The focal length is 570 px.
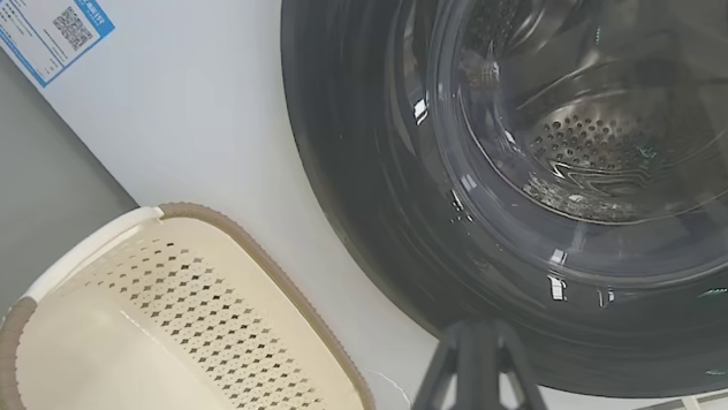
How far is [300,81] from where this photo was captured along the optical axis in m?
0.397

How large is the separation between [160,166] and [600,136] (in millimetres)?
367

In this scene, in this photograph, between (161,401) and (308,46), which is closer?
(308,46)

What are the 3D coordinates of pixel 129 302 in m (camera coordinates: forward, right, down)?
(0.533, -0.197, 0.086)

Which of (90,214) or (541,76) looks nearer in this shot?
(541,76)

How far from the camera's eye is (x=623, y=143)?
39.7 cm

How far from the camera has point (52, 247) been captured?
509 mm

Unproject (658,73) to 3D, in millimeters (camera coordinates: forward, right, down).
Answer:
(362, 203, -93)

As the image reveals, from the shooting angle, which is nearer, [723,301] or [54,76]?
[723,301]

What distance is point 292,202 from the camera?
0.494 m

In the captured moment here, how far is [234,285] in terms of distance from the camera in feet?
1.676

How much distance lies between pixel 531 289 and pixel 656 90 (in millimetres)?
177

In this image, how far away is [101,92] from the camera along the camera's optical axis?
50.5 cm

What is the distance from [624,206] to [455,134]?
148mm

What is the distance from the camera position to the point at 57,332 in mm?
491

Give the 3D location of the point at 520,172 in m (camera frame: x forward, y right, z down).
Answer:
(0.434, 0.123, -0.026)

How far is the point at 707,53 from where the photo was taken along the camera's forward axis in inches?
13.34

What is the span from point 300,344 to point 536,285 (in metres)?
0.223

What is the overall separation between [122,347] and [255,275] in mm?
131

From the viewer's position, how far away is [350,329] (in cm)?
54.8

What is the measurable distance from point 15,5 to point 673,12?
48.5 centimetres
